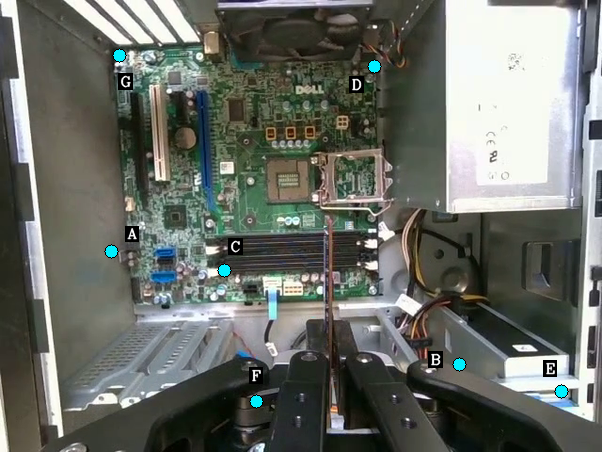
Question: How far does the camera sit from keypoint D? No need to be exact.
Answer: Roughly 35 cm from the viewpoint.

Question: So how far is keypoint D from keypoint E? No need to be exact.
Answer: Best guess: 30 cm.

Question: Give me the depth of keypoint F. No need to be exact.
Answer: It's 10 cm away.

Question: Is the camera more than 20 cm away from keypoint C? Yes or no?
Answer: Yes.

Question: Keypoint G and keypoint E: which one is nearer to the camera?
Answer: Keypoint E is the nearer one.

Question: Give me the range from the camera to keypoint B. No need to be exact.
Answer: It's roughly 30 cm from the lens.

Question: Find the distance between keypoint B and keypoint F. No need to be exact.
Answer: Close to 24 cm.

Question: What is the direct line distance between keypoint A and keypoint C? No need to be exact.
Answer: approx 10 cm

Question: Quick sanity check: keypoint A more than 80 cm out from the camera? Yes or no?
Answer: No.

